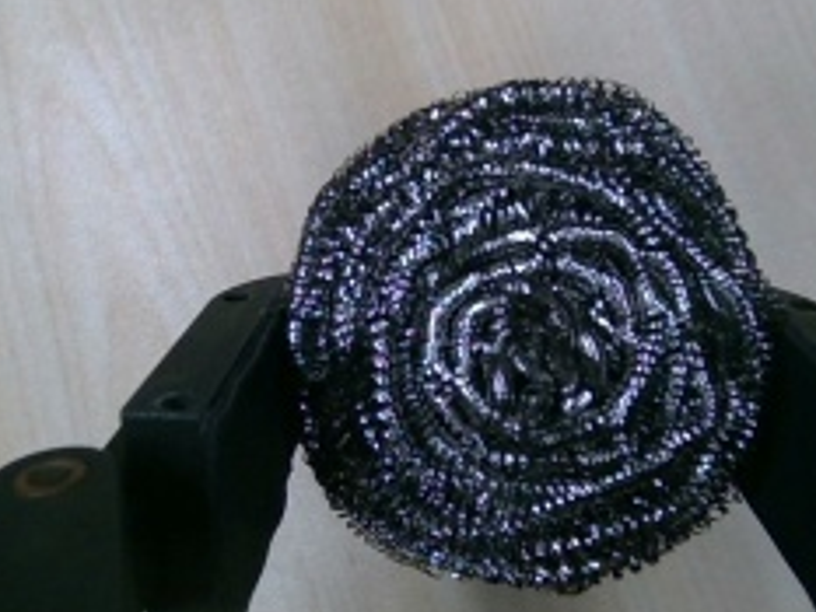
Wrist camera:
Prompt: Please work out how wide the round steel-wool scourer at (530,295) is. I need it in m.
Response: ~0.047 m

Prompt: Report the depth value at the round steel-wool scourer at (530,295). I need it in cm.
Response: ~6.8 cm

